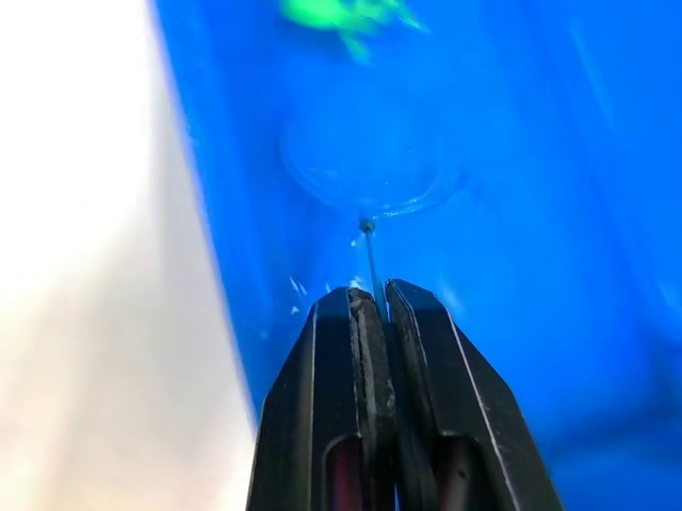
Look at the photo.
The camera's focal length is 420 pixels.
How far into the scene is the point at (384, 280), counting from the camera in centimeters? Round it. 15 centimeters.
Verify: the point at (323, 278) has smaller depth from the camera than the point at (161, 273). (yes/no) Yes.
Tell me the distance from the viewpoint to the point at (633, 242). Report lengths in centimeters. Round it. 17 centimeters.
